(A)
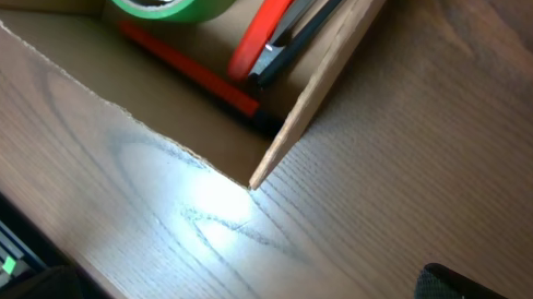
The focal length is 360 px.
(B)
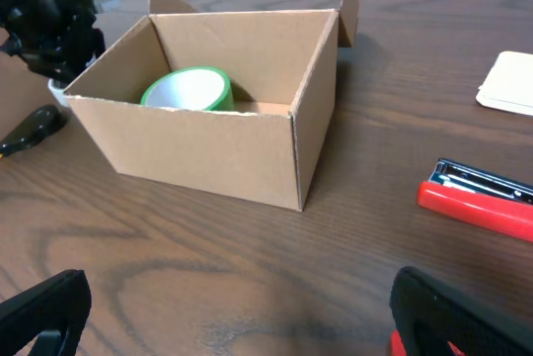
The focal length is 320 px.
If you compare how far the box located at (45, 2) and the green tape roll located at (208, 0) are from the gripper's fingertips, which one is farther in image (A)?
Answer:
the box
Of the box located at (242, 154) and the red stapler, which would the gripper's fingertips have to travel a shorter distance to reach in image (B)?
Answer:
the box
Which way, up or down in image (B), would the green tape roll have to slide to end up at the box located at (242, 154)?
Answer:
down
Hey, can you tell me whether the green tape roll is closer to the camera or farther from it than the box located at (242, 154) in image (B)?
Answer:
farther
